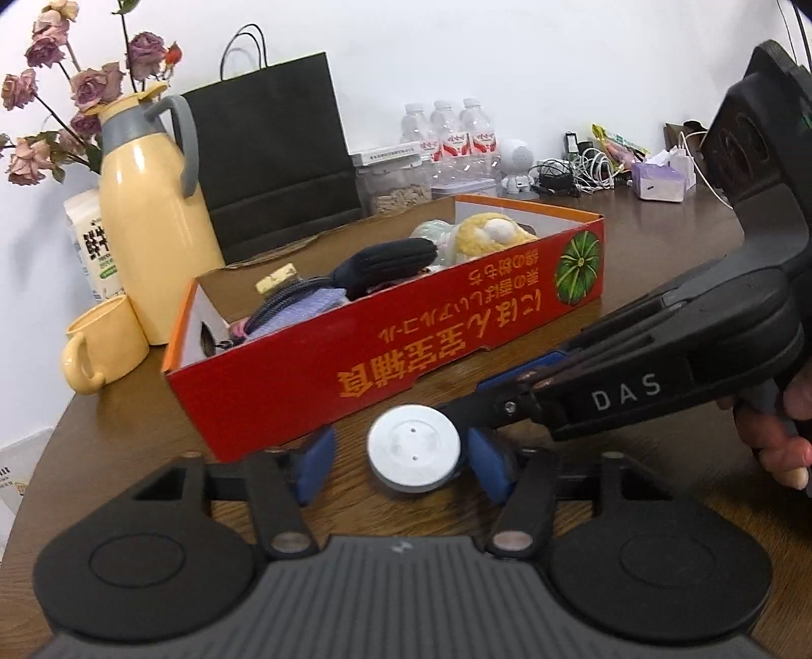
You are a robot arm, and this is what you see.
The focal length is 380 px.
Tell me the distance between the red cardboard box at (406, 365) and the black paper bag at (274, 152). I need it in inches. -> 17.4
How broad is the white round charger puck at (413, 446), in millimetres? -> 40
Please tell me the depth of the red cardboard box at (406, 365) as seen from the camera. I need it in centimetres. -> 23.0
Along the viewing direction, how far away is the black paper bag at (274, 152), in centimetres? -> 49.6
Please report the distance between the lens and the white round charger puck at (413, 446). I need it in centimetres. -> 15.5
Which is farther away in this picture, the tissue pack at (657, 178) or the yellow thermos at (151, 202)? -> tissue pack
